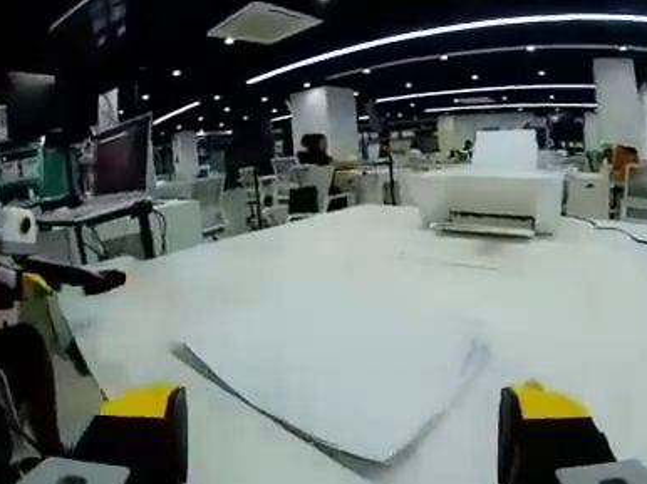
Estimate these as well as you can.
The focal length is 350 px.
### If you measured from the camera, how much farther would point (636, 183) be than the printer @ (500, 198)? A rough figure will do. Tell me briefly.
Relative to the printer @ (500, 198), point (636, 183) is further back by 1231 mm.

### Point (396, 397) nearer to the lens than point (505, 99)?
yes

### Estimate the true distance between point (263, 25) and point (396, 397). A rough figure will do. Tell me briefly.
The distance separating point (263, 25) and point (396, 397) is roughly 3852 mm.

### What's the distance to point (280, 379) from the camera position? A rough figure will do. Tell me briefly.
From where the picture was taken, point (280, 379) is about 321 mm away.

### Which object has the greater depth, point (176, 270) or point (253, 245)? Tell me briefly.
Of the two, point (176, 270) and point (253, 245), the farther is point (253, 245).

